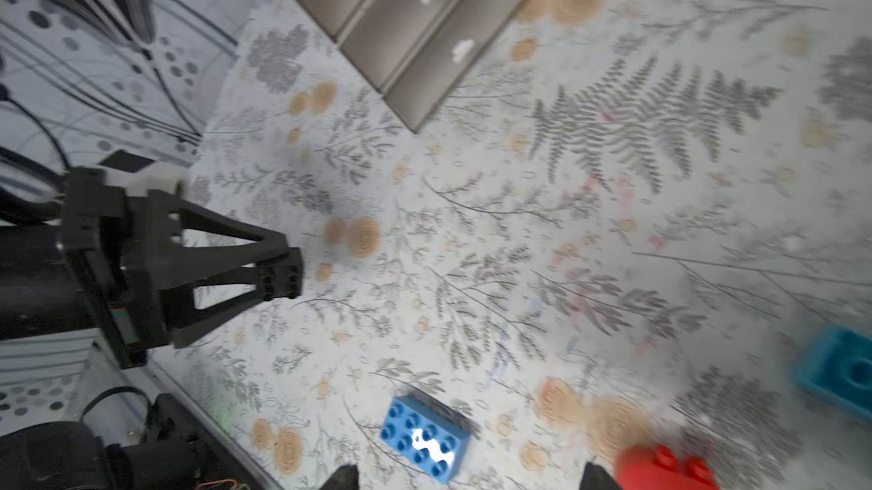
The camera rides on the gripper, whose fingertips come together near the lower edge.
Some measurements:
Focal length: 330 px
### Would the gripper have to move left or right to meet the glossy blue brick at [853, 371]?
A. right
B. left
A

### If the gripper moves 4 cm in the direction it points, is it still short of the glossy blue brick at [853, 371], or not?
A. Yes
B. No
A

